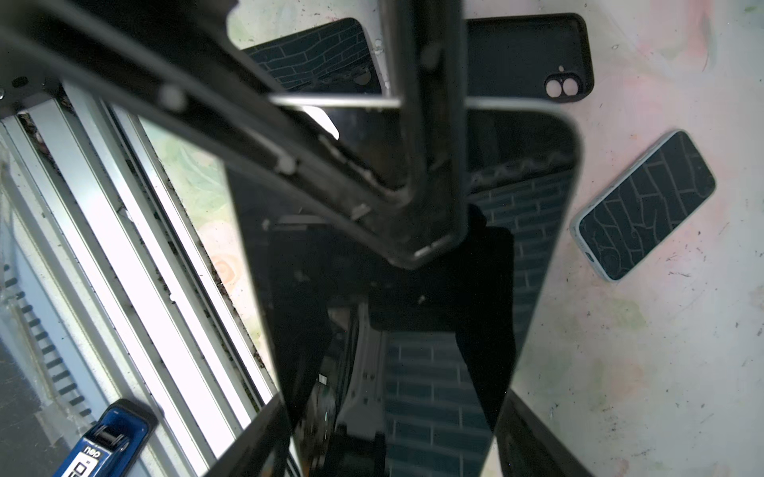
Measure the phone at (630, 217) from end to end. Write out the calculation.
Physical span: about 15.8 cm
Edges: (587, 257), (700, 155)
Span in pixels = sqrt((700 - 587)^2 + (257 - 155)^2) = 152 px
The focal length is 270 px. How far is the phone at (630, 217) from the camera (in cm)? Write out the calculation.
Distance = focal length * physical span / span in pixels = 270 * 15.8 / 152 = 28.1 cm
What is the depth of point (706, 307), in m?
0.292
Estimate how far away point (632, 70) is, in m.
0.272
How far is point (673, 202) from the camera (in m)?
0.271
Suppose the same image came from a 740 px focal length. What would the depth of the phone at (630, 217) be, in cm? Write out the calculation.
Distance = focal length * physical span / span in pixels = 740 * 15.8 / 152 = 76.9 cm
